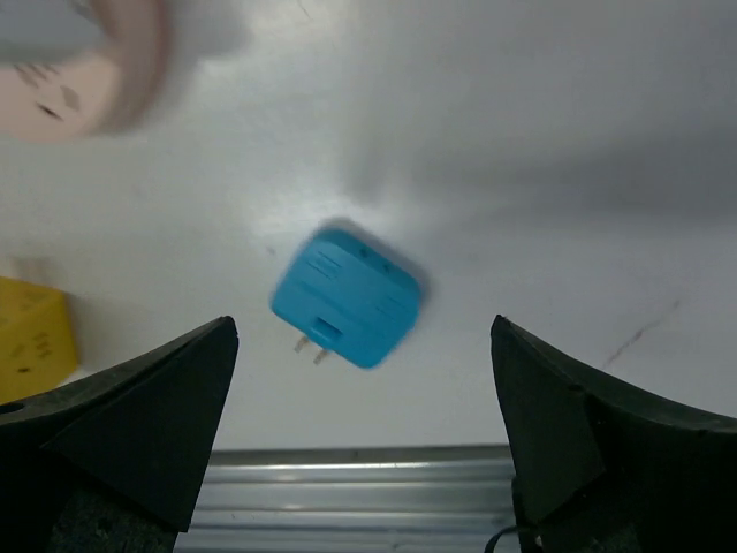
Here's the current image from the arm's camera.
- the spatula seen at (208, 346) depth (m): Not in view
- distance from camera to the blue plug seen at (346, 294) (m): 0.211
